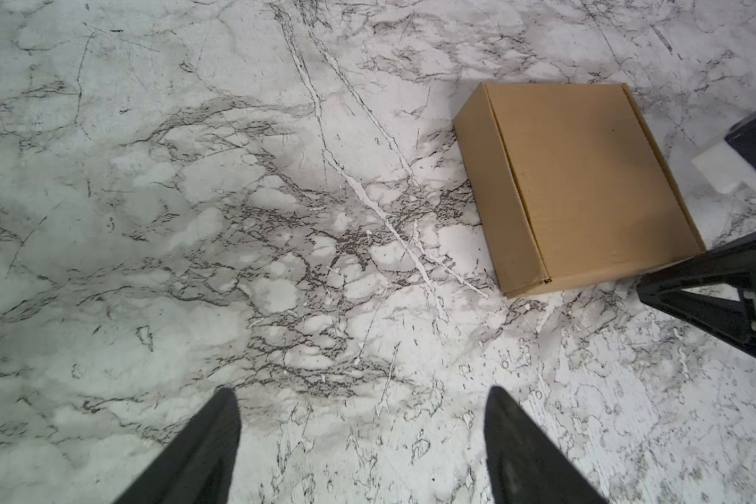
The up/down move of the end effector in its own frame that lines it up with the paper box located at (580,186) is 0.8 inches down.
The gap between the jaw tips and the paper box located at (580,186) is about 9.5 inches.
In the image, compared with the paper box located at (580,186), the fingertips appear lower.
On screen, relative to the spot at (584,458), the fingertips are higher.
